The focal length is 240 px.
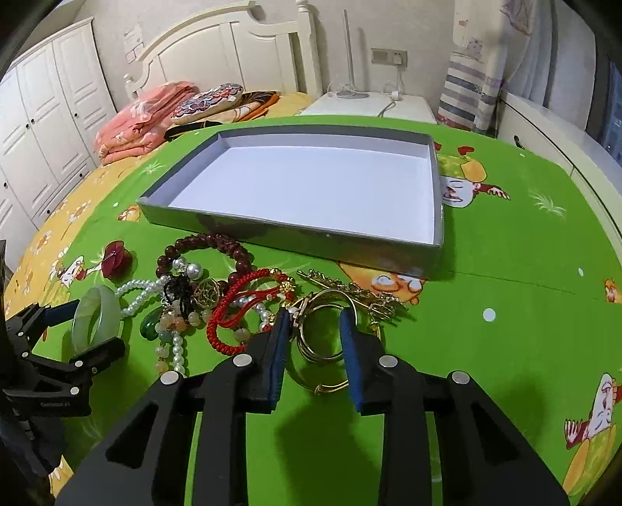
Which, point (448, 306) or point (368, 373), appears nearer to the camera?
point (368, 373)

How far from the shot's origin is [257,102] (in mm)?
924

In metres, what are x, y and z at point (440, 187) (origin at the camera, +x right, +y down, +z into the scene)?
(0.096, -0.052, 0.157)

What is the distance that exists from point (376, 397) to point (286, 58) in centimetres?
135.1

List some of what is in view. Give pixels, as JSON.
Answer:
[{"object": "box", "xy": [435, 195]}, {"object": "gold bangles", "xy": [323, 331]}]

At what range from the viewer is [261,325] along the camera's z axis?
0.457ft

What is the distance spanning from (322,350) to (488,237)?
15.9 centimetres

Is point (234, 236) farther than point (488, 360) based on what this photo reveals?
Yes

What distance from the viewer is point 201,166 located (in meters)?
0.282

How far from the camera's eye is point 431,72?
2.569 feet

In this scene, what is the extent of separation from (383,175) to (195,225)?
184 mm

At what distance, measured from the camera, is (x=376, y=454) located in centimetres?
8.7

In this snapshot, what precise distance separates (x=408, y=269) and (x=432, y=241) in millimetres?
37

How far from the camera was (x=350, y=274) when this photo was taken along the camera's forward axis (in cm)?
15.8

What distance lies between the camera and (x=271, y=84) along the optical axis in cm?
104.3

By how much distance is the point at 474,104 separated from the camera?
1.905 feet

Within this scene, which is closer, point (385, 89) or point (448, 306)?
point (448, 306)

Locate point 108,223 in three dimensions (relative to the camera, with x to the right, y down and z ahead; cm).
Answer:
(-30.5, -5.0, 25.8)
